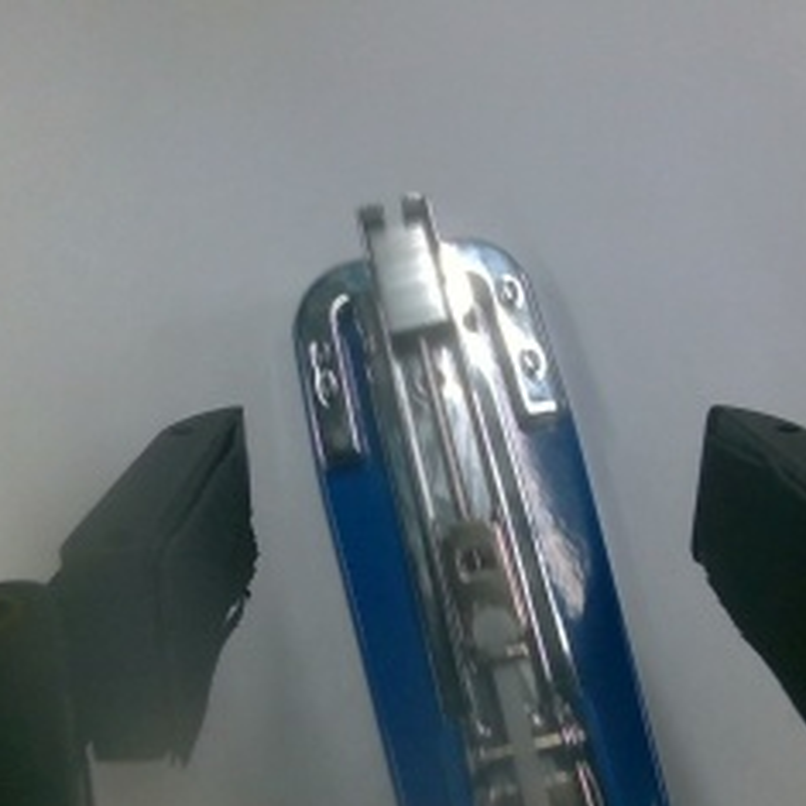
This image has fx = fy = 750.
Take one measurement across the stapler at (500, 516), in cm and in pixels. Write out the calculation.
Actual size: about 5.2 cm
Edges: (339, 556), (592, 494)
Apparent size = sqrt((592 - 339)^2 + (556 - 494)^2) = 260 px
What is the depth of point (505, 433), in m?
0.147
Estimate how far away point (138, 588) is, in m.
0.067
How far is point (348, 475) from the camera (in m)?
0.153
